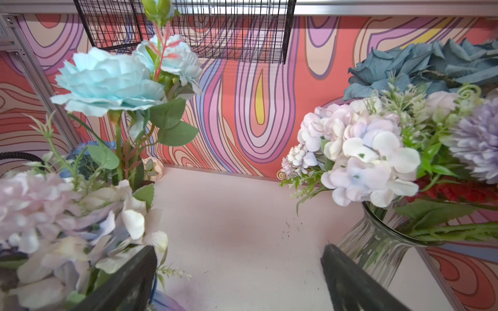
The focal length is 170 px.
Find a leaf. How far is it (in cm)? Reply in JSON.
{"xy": [177, 136], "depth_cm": 17.7}
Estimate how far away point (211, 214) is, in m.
0.49
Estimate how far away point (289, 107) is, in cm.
50.8
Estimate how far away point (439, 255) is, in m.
0.42
